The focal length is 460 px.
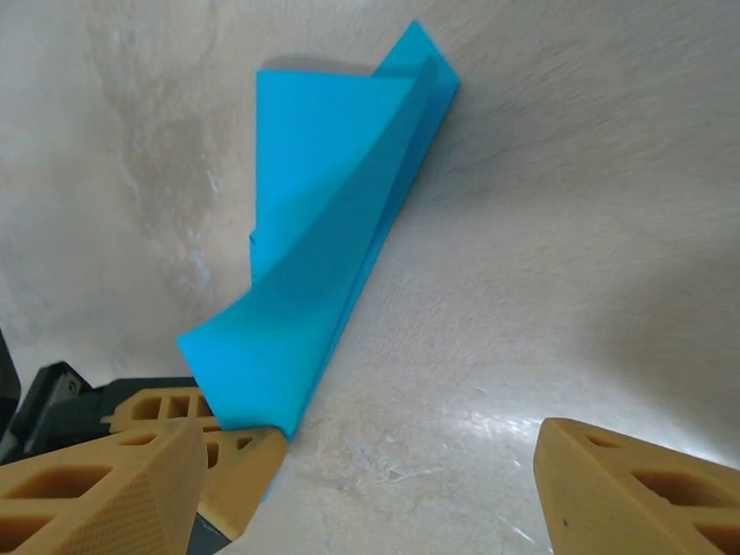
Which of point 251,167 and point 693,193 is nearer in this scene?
point 693,193

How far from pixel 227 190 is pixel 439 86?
0.102m

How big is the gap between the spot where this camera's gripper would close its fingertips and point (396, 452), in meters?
0.067

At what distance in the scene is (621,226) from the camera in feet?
0.314

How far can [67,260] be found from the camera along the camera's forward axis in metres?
0.323

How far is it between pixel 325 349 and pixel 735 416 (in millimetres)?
106

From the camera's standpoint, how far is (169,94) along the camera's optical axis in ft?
0.628

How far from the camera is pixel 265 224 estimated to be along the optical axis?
0.168m

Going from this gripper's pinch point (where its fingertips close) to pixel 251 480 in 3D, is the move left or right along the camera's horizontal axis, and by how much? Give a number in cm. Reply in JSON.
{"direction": "left", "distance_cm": 4.3}

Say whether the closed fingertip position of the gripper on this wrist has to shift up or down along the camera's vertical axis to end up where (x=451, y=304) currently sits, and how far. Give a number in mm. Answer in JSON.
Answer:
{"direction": "up", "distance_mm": 26}

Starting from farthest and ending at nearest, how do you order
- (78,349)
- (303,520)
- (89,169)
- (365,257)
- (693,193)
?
(78,349) → (89,169) → (303,520) → (365,257) → (693,193)

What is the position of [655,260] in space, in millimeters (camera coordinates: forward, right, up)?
(93, 59, 3)

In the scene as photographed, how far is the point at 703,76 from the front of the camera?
82mm

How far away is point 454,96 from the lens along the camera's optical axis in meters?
0.112

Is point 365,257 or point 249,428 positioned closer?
point 365,257

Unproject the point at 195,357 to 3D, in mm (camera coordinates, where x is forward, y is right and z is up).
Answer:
(136, -51, -25)

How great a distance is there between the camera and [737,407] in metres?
0.090

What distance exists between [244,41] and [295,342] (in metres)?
0.104

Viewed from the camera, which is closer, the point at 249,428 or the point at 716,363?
the point at 716,363

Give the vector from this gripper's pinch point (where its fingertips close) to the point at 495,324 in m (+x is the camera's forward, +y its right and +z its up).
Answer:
(0.026, 0.033, 0.021)

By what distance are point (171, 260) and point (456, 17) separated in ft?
0.572

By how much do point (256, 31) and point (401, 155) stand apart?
7.9cm

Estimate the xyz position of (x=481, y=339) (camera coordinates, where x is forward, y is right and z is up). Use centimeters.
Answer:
(12.4, 3.1, -1.8)

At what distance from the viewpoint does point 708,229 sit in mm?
86

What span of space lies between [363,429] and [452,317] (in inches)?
2.41

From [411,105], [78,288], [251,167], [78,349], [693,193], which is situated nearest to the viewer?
[693,193]

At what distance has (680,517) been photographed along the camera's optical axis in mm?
58
